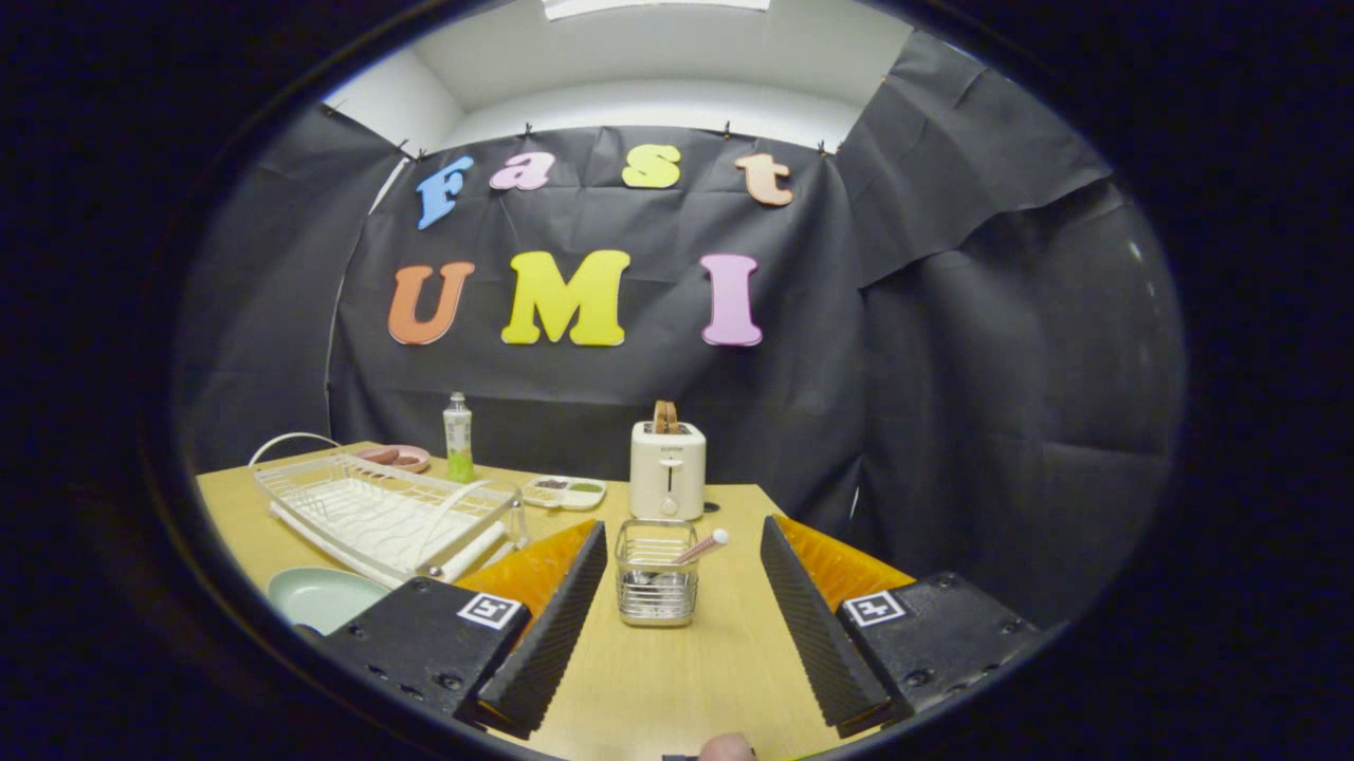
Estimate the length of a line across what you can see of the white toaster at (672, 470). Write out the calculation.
Actual span ≈ 11.7 cm
Endpoints: (630, 469), (705, 472)
Span in pixels = √((705 − 630)² + (472 − 469)²) = 75 px
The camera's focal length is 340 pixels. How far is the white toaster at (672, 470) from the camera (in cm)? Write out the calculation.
Distance = focal length × actual span / span in pixels = 340 × 11.7 / 75 = 53.0 cm
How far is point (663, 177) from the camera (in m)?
0.90
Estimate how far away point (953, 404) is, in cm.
56.2
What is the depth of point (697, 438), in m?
0.53
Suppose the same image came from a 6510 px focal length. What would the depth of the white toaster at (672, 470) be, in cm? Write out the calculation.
Distance = focal length × actual span / span in pixels = 6510 × 11.7 / 75 = 1015.6 cm
